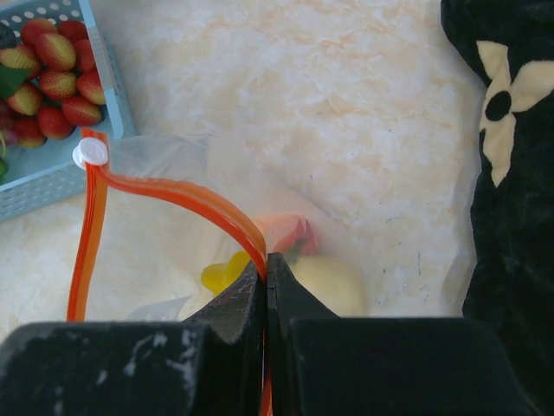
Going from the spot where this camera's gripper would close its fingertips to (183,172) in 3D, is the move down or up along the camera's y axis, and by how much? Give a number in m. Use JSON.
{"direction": "up", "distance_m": 0.066}

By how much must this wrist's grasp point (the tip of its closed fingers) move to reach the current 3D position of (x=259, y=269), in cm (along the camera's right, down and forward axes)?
(-0.2, 0.0, -3.2)

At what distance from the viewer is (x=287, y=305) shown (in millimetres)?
85

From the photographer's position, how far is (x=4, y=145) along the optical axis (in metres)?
0.38

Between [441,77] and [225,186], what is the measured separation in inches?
11.64

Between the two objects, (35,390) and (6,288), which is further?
(6,288)

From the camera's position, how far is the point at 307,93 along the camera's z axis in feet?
1.38

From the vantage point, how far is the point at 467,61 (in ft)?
1.24

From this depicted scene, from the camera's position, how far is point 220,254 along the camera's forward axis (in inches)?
15.09

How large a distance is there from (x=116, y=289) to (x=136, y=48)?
310mm

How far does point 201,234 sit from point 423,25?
38.4 cm

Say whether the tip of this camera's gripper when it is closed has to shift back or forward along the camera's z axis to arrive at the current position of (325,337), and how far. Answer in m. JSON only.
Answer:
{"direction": "back", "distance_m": 0.116}

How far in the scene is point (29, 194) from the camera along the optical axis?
36.0 cm

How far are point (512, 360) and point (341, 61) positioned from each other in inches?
14.24

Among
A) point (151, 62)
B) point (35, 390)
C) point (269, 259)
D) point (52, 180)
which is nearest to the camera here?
point (35, 390)

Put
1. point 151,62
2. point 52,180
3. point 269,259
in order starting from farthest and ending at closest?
point 151,62, point 52,180, point 269,259

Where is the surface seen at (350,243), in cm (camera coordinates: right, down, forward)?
(8.1, 3.7, 37.8)

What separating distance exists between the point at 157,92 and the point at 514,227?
1.383 ft

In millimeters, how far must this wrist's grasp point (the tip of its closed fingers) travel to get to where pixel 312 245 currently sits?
219

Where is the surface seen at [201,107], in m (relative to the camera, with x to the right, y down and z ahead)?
(-0.094, -0.128, 0.422)

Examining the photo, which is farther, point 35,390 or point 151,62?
point 151,62

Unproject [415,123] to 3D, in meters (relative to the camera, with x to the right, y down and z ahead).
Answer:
(0.165, -0.104, 0.404)

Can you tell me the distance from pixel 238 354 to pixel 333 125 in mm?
391

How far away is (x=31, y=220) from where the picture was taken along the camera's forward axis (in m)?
0.40

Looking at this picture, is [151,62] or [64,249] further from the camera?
[151,62]

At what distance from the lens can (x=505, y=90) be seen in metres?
0.34

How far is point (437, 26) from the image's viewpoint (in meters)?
0.43
